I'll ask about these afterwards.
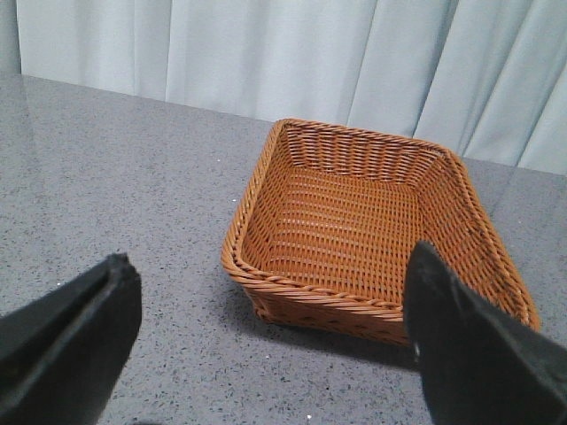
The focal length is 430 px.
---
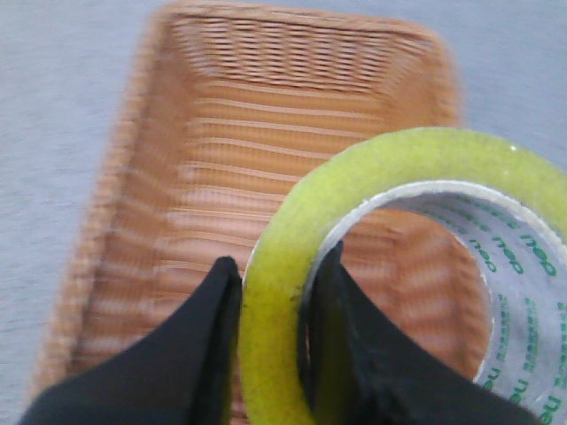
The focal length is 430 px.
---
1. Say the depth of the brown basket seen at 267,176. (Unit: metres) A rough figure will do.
0.36 m
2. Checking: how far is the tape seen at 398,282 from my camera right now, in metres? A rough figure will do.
0.31 m
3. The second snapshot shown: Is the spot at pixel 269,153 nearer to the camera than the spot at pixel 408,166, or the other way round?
the spot at pixel 408,166
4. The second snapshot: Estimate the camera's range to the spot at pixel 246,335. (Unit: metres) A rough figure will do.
0.11 m
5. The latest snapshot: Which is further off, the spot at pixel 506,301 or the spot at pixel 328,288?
the spot at pixel 506,301
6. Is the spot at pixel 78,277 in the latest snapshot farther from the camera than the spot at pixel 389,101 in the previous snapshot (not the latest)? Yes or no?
no
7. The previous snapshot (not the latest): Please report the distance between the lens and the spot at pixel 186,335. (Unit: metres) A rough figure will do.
0.34 m
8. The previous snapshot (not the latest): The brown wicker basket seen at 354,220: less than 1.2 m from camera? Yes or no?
yes
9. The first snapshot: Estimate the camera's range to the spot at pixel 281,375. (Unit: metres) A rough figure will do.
0.32 m
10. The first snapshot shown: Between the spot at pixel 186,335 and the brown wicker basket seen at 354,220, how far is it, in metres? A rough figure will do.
0.24 m
